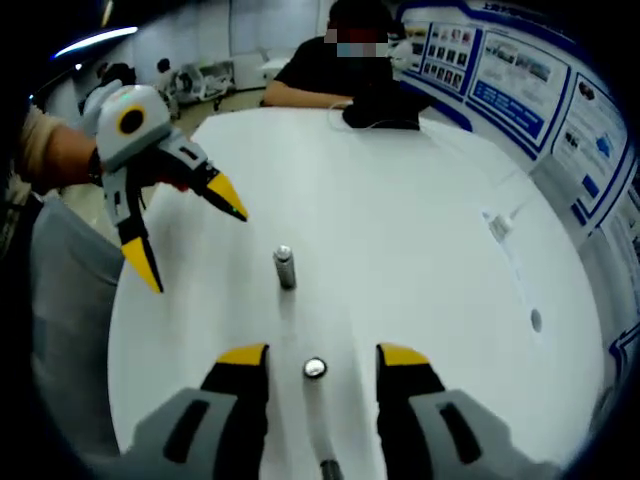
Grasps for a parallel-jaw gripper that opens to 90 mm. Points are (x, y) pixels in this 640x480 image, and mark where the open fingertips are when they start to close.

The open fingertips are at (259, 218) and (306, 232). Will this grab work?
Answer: No

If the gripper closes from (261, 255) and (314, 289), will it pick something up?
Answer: Yes

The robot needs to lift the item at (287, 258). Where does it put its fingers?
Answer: [[265, 275], [306, 269]]

